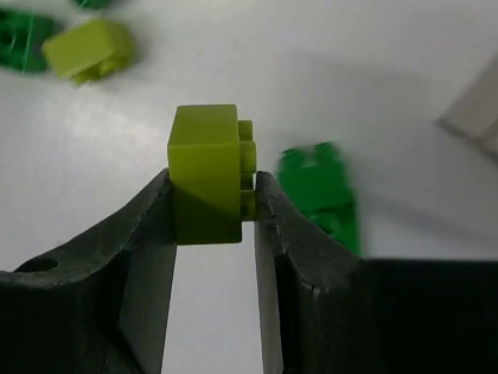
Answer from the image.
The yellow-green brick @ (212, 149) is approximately 2.5cm in width.
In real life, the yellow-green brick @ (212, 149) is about 4.4cm long.
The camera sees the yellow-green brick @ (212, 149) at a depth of 12.9cm.
